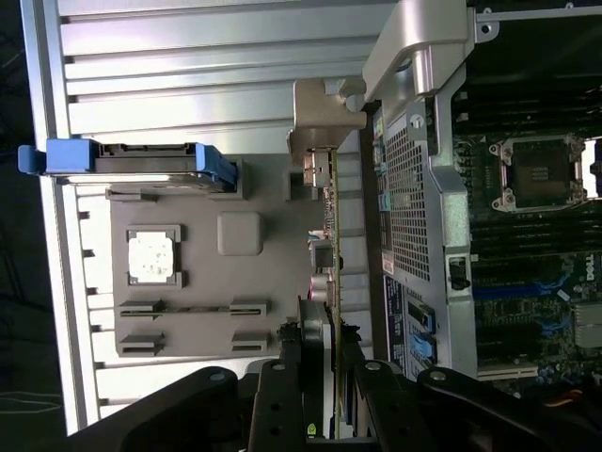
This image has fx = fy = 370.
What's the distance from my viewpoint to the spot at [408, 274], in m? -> 0.296 m
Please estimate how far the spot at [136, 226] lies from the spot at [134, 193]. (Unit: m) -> 0.044 m
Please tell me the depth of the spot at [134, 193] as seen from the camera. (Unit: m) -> 0.336 m
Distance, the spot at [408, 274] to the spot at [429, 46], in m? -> 0.164 m
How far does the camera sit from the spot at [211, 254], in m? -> 0.381 m
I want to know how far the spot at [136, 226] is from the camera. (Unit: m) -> 0.366 m
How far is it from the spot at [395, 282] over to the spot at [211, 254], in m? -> 0.190 m
